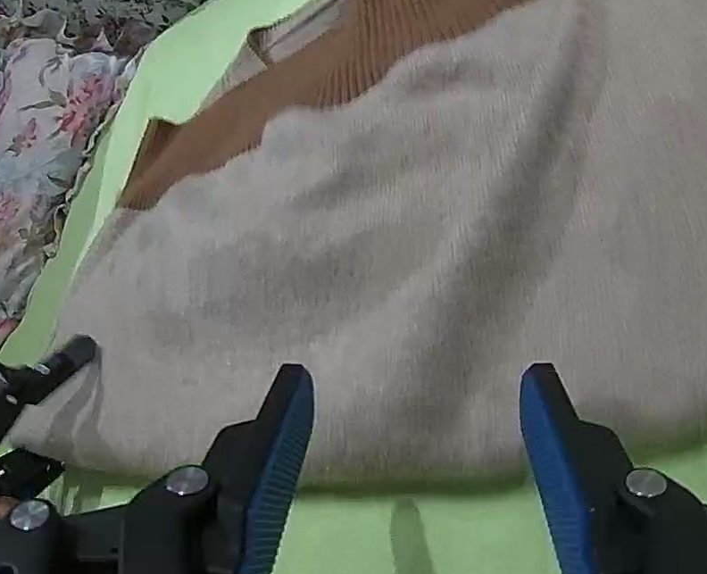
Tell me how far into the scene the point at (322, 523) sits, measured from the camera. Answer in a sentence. It's 0.17 m away.
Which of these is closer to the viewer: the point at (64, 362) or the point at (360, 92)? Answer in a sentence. The point at (360, 92) is closer to the camera.
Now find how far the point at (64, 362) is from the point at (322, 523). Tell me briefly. About 0.20 m apart.
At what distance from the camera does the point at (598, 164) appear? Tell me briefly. Somewhere near 0.15 m.
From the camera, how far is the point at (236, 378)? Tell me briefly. About 0.22 m from the camera.
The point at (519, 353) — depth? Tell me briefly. Around 0.15 m.
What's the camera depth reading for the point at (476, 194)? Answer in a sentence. I'd say 0.17 m.
